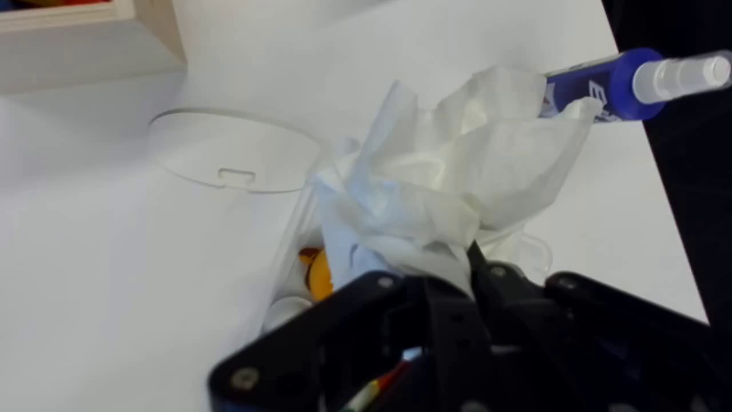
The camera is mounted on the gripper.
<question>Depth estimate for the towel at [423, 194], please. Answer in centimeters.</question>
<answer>About 13.9 cm.</answer>
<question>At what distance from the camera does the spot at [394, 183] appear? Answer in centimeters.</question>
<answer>About 14.2 cm.</answer>
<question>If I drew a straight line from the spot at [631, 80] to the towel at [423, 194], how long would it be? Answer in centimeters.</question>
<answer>About 24.2 cm.</answer>
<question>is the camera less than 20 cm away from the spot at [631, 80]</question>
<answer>No.</answer>
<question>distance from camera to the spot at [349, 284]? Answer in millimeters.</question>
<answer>About 120 mm.</answer>
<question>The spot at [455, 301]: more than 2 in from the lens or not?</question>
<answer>Yes.</answer>
